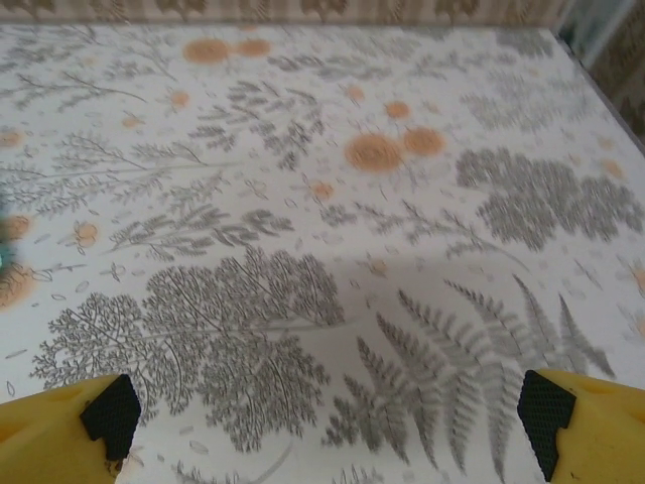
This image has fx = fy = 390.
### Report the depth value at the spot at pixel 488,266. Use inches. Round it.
~9 in.

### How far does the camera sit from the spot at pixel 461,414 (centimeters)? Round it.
~19 cm.

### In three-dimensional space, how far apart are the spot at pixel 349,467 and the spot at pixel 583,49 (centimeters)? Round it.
~48 cm.

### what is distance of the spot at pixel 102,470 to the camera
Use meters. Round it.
~0.08 m.

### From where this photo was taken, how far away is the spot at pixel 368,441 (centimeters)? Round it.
~18 cm.

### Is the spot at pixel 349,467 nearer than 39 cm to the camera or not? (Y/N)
Y.

